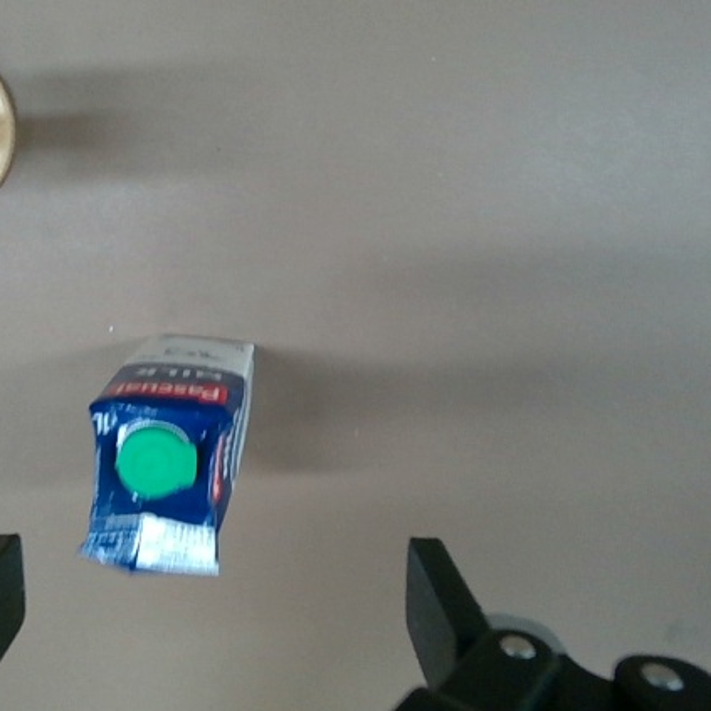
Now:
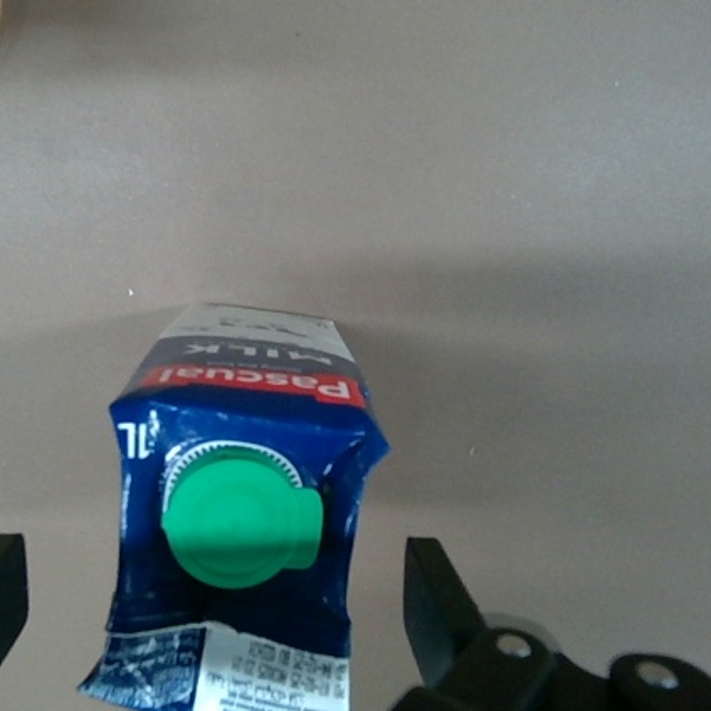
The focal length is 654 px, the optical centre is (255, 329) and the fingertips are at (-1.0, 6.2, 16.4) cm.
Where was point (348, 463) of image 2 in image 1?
[214, 432]
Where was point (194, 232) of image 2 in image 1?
[153, 286]
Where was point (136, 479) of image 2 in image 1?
[103, 447]
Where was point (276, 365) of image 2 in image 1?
[184, 380]
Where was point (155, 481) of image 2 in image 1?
[112, 447]
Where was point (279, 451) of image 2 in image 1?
[178, 427]
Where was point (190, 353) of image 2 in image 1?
[138, 374]
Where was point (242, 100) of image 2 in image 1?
[184, 194]
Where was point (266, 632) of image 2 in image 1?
[172, 516]
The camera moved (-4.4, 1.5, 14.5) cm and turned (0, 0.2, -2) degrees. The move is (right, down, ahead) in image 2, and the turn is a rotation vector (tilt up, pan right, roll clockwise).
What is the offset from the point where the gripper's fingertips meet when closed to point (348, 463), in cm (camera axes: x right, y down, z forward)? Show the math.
In image 1: (214, 432)
Lens distortion: small
Corrected for the turn = (214, 432) rotated by (0, -0.2, 2) degrees = (208, 430)
Shift in x = 208 - 348 = -140 px
Pixels from centre = 208 - 255 = -47 px
Depth = (focal length · move right - pixels from centre · move ahead) / shift = (654 · (-4.4) - (-47) · 14.5) / (-140) = (-2877.6 - (-681.5)) / (-140) = -2196.1 / (-140) = 15.7 cm
Right of the camera = (x - centre x) · depth / focal length = (348 - 255) · 15.7 / 654 = 2.2 cm
Down from the camera = (y - centre y) · depth / focal length = (463 - 329) · 15.7 / 654 = 3.2 cm
Offset = (right, down, depth) - fingertips = (2.2, 3.2, 15.7) - (-1.0, 6.2, 16.4) = (3.2, -3.0, -0.7) cm
Is that point where the fingertips would close? no
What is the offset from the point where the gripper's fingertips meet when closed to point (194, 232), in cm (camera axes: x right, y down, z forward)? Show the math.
In image 1: (153, 286)
Lens distortion: small
Corrected for the turn = (153, 286) rotated by (0, -0.2, 2) degrees = (152, 282)
Shift in y = 282 - 232 = 50 px
Pixels from centre = 282 - 329 = -47 px
Depth = (focal length · move down - pixels from centre · move ahead) / shift = (654 · 1.5 - (-47) · 14.5) / 50 = (981 - (-681.5)) / 50 = 1662.5 / 50 = 33.2 cm
Right of the camera = (x - centre x) · depth / focal length = (194 - 255) · 33.2 / 654 = -3.1 cm
Down from the camera = (y - centre y) · depth / focal length = (232 - 329) · 33.2 / 654 = -4.9 cm
Offset = (right, down, depth) - fingertips = (-3.1, -4.9, 33.2) - (-1.0, 6.2, 16.4) = (-2.1, -11.1, 16.8) cm
Is that point where the fingertips would close? no
